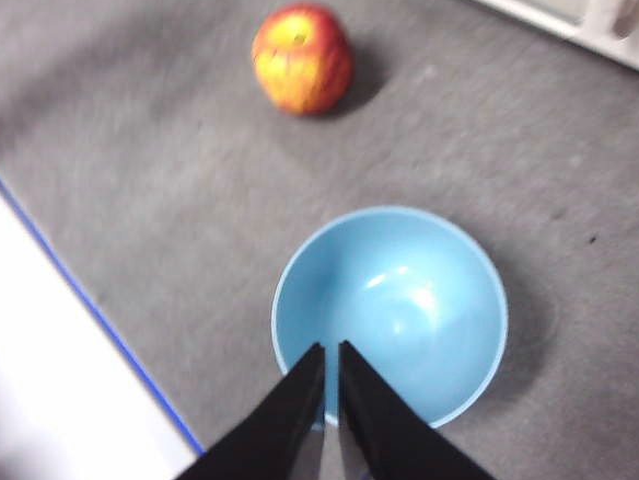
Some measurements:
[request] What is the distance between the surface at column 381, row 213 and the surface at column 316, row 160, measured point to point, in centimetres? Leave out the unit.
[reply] 10.7
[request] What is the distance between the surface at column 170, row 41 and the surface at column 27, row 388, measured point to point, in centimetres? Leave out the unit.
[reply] 31.3
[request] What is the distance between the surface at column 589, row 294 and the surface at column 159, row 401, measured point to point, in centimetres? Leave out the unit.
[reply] 27.2
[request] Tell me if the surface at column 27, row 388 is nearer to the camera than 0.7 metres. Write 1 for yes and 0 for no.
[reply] 1
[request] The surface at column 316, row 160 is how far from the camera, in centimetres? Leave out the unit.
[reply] 36.7
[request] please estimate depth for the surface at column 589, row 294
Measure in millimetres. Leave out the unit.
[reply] 284
